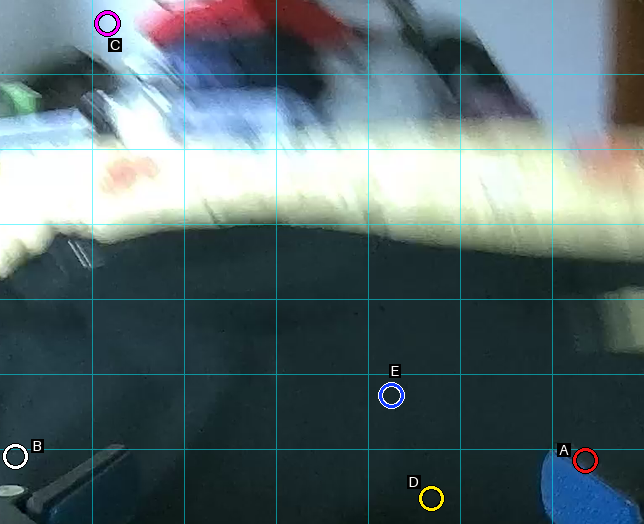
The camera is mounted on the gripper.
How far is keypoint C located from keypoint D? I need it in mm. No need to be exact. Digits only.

3046

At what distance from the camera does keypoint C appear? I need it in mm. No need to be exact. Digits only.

2769

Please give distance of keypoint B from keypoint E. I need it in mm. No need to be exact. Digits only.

174

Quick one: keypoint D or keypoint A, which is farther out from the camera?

keypoint D

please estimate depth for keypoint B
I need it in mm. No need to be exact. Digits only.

249

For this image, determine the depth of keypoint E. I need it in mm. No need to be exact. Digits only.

273

